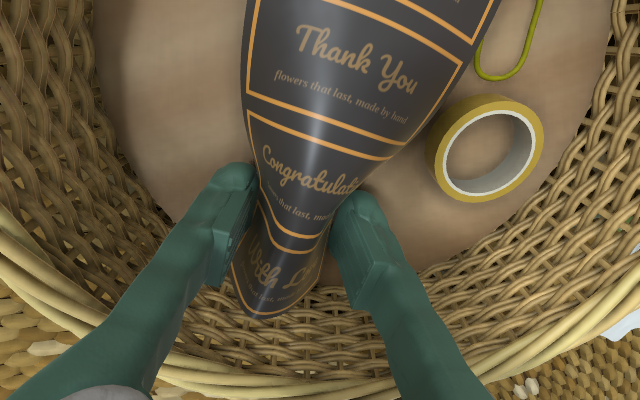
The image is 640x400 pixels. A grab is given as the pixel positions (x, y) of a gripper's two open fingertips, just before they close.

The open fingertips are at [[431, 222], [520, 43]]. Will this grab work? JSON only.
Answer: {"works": true}

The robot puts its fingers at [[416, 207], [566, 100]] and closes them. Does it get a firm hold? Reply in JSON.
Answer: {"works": true}

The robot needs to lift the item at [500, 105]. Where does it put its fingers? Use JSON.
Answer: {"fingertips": [[422, 203], [543, 78]]}

